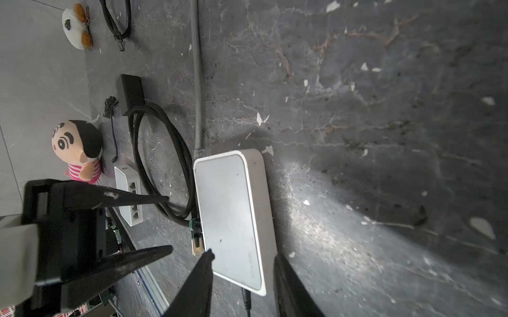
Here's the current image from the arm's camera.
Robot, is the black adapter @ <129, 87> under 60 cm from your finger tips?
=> yes
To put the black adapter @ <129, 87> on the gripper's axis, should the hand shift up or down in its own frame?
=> up
